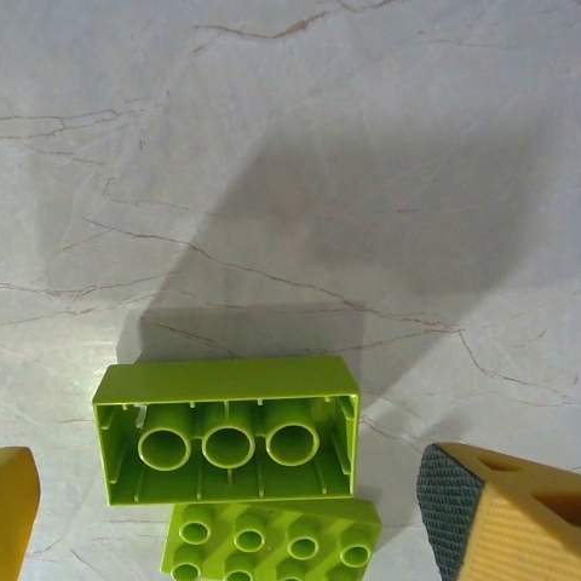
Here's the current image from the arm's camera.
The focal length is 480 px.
| required jaw opening for the green lego located at (236, 430) (inches) | 1.4 |
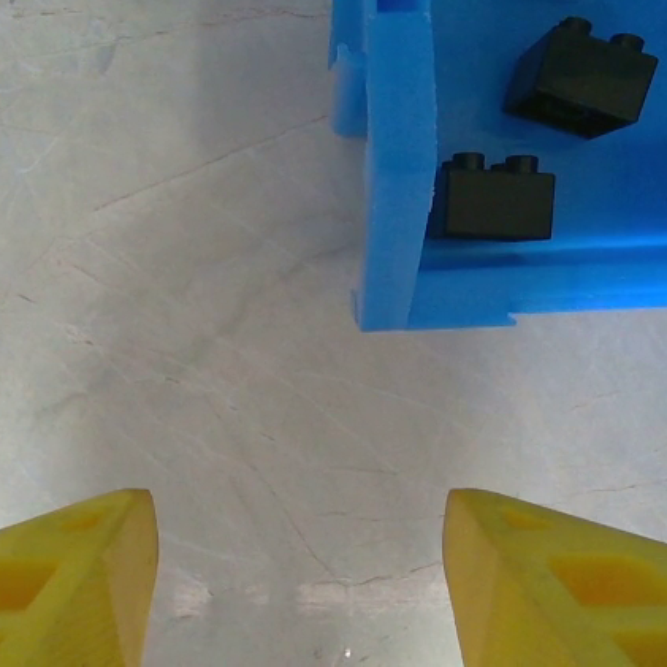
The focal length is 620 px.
| required jaw opening for the black lego cube located at (582, 84) (inches) | 1.5 |
